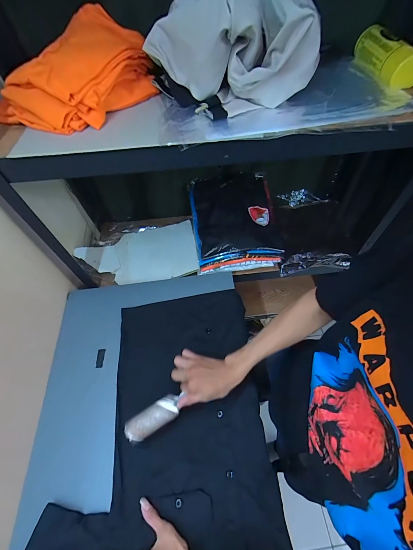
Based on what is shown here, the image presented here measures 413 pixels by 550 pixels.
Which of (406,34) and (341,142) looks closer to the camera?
(341,142)

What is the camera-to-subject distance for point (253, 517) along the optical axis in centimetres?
46.4

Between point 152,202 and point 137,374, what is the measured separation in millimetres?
637

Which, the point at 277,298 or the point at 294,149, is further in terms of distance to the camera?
the point at 277,298

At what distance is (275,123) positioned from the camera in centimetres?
45.1

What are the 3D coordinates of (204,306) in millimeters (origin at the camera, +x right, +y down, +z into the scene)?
(-4, 94, 722)

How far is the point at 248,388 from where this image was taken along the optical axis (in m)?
0.59

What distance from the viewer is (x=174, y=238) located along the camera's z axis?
92.6 centimetres

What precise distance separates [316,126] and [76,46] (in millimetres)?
448

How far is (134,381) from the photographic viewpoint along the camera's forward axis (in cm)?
60.0

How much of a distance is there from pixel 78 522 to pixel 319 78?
3.356 ft

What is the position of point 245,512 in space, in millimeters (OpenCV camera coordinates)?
(77, 463, 469)

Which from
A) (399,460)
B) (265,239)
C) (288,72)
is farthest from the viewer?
(265,239)

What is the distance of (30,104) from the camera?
46.6cm

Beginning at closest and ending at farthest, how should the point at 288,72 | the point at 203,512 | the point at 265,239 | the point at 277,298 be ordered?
the point at 288,72
the point at 203,512
the point at 265,239
the point at 277,298

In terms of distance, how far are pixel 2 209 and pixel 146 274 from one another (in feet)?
1.30

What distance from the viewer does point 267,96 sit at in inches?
18.14

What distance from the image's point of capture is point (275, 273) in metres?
0.87

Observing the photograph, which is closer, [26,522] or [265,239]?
[26,522]

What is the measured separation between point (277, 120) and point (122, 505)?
0.80m

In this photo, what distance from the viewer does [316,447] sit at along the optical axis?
0.40 metres

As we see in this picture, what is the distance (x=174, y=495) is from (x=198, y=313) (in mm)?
402

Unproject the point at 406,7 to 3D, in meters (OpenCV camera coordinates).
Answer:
(0.369, -0.492, 0.453)
